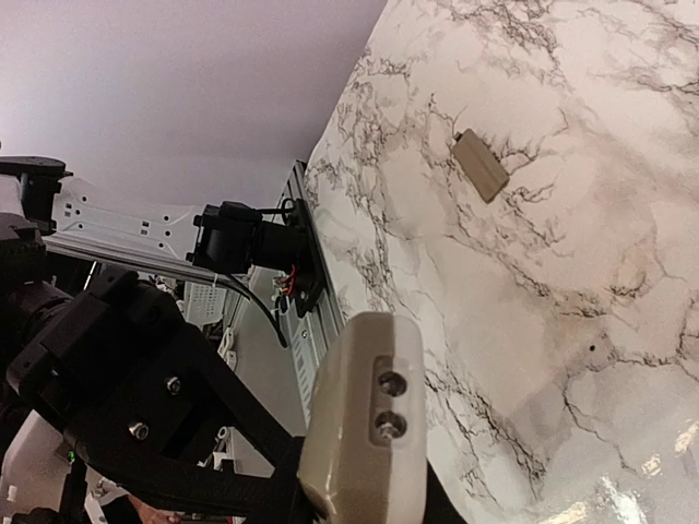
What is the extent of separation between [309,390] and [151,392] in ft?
1.051

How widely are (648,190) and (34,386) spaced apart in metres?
0.254

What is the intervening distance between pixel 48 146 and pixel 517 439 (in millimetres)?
784

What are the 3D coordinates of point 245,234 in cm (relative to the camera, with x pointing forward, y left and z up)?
(45.0, 11.7, 3.1)

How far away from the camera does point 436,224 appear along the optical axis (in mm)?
276

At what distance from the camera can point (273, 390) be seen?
1.731 ft

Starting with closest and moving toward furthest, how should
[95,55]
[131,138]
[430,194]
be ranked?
[430,194] < [95,55] < [131,138]

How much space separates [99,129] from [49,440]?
606 mm

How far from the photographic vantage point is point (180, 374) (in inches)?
4.68

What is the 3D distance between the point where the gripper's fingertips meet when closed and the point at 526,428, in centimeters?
12.5

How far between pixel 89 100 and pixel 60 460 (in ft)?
1.989

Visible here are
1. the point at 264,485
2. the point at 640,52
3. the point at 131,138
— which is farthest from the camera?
the point at 131,138

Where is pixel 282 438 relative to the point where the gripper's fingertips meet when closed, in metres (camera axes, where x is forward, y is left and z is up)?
(0.017, 0.021, -0.006)

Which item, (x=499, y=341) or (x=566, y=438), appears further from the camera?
(x=499, y=341)

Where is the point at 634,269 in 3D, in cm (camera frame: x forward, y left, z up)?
(13.4, -13.1, -0.4)

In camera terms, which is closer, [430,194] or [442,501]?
[442,501]

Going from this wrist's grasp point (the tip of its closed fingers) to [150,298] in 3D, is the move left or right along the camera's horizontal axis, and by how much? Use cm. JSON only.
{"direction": "left", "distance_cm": 7.2}

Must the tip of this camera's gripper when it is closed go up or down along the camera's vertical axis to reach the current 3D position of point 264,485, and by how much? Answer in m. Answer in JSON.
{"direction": "down", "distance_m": 0.018}

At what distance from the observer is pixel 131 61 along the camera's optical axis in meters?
0.474

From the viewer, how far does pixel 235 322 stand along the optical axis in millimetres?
876

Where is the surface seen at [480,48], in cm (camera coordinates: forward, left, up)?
(25.8, -11.3, 17.1)

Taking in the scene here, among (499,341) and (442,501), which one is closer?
(442,501)

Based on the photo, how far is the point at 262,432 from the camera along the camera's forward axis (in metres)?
0.111

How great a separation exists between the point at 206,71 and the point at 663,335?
0.624 meters

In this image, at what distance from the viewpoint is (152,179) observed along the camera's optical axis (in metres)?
0.624

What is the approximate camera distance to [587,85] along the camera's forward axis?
16.6 centimetres

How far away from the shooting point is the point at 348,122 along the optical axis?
0.477m
